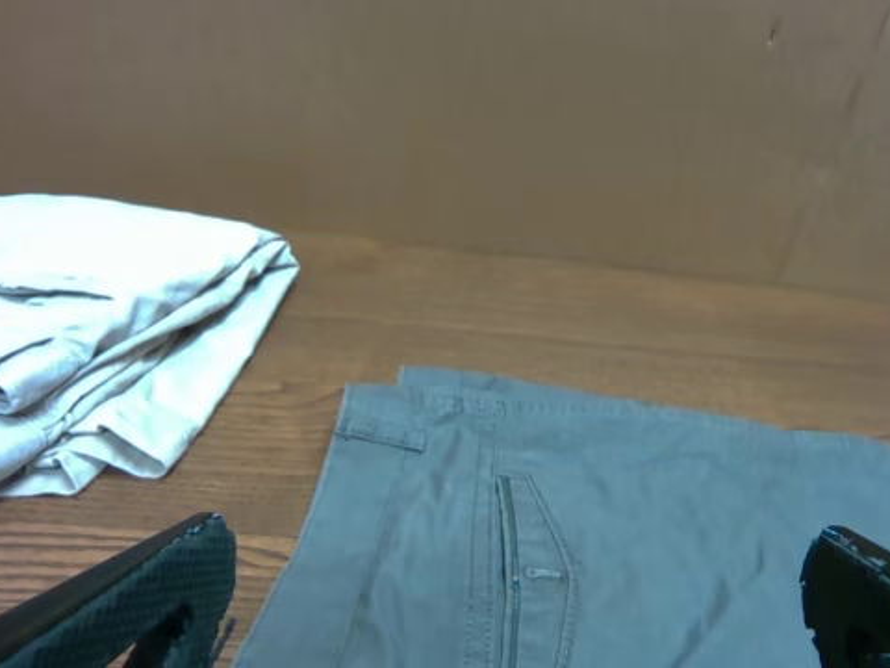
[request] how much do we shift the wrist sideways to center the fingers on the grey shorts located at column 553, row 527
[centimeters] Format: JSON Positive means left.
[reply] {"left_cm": -1.4}
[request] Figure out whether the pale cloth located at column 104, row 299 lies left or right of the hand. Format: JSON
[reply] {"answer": "left"}
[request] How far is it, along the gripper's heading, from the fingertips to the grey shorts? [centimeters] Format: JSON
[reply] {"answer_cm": 16.7}
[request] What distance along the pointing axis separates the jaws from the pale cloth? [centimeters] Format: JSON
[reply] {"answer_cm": 25.2}
